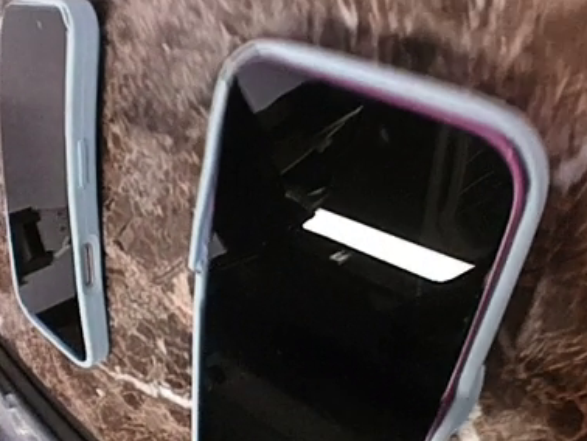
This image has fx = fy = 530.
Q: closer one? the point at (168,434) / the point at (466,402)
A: point at (466,402)
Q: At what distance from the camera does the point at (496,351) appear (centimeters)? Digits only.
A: 10.4
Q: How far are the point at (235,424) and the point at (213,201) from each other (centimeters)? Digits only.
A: 6.7
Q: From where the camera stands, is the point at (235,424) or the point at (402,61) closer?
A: point at (402,61)
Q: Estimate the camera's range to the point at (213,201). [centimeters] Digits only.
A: 12.9
